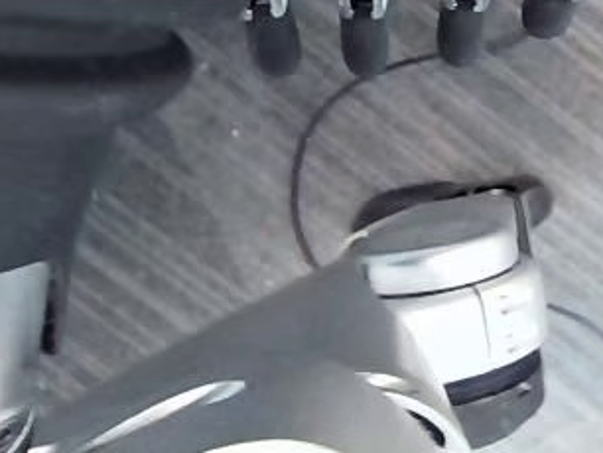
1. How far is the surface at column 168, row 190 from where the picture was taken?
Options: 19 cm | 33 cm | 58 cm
58 cm
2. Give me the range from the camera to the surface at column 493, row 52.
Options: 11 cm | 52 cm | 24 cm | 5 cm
52 cm
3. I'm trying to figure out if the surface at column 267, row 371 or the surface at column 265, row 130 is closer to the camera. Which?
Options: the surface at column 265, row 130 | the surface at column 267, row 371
the surface at column 267, row 371
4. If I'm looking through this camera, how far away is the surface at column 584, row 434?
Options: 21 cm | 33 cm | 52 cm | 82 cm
52 cm
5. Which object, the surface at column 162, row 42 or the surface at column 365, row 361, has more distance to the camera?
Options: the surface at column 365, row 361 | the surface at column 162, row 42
the surface at column 365, row 361
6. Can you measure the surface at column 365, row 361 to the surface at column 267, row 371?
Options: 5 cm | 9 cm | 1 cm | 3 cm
5 cm
